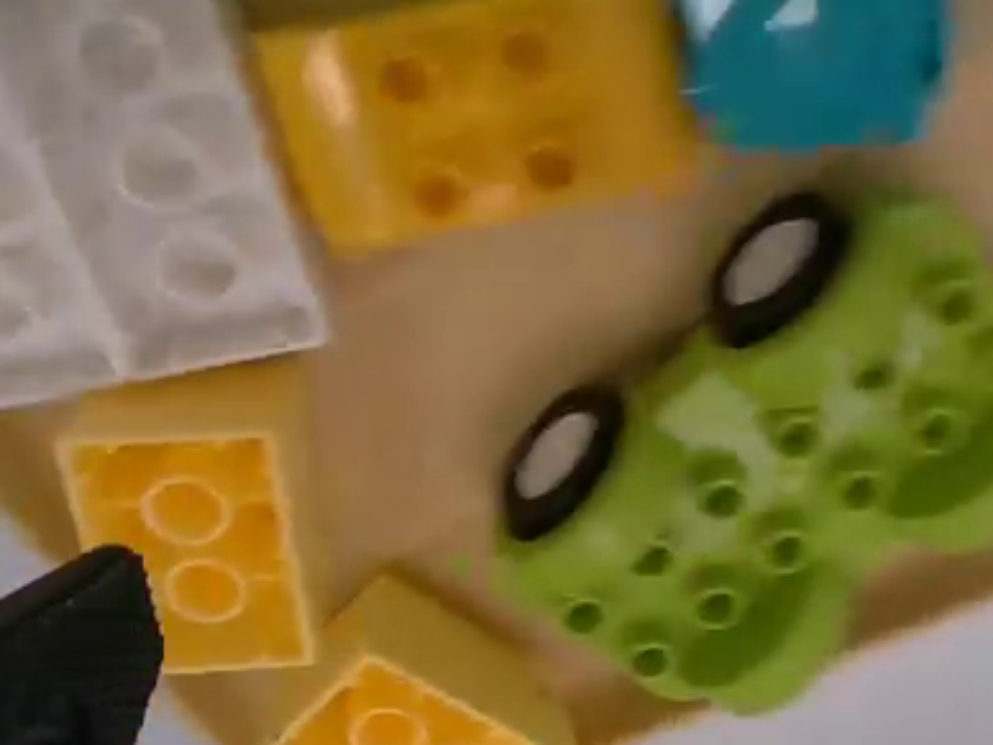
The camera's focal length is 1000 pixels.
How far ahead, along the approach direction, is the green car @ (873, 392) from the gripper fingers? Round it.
7 centimetres.
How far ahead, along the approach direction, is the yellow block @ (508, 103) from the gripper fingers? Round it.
7 centimetres.
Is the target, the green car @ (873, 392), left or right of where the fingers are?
Right, as far as I can tell.
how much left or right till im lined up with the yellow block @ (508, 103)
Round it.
It comes to 2 centimetres left.
